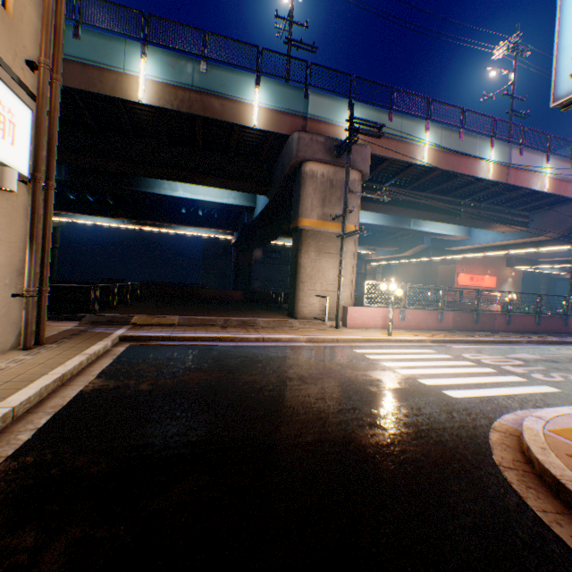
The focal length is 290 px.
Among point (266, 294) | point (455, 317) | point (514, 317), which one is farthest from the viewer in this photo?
point (266, 294)

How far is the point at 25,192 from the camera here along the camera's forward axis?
646cm

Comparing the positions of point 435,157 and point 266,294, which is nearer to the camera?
point 435,157

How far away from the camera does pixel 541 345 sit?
13.3 metres

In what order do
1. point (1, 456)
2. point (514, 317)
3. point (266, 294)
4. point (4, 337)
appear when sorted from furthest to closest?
point (266, 294)
point (514, 317)
point (4, 337)
point (1, 456)

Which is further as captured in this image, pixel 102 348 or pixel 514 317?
pixel 514 317

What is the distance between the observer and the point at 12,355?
594 cm

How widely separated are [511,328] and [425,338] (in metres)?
8.04

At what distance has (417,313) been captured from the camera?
14.2 metres

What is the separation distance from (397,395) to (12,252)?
861 centimetres

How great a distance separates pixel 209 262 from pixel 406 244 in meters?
33.8

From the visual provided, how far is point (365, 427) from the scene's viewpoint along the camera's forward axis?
427 cm

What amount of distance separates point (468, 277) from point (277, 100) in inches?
1425

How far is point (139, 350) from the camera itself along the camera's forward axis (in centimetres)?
775

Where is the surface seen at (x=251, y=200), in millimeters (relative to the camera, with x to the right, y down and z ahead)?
(-2747, -6813, 22828)

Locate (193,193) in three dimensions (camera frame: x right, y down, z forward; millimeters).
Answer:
(-6979, -6979, 21578)

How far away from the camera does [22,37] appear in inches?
238

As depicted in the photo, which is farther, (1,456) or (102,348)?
(102,348)

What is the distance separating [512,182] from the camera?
18750mm

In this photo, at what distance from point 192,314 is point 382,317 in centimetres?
894

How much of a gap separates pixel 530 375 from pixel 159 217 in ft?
107

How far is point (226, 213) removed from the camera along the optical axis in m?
32.5

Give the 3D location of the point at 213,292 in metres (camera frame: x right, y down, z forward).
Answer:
(-5.57, 0.51, 21.86)
